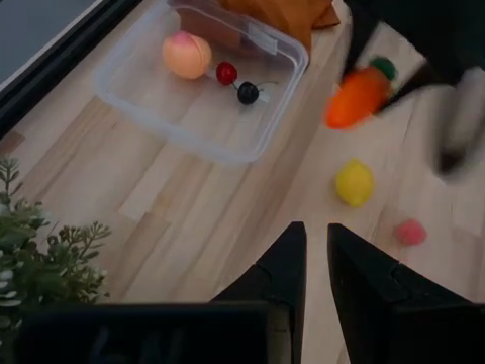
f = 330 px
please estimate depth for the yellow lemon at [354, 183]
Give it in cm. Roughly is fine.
From where the picture was taken, the yellow lemon at [354, 183] is about 35 cm away.
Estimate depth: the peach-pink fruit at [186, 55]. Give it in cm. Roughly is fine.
The depth of the peach-pink fruit at [186, 55] is 35 cm.
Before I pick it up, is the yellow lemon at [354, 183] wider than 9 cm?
no
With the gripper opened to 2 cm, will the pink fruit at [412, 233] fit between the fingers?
no
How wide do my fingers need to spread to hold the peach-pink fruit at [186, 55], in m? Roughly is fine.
The physical width of the peach-pink fruit at [186, 55] comes out to 0.05 m.
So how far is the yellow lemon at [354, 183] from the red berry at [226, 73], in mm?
Measured in 3D, the distance from the yellow lemon at [354, 183] to the red berry at [226, 73] is 196 mm.
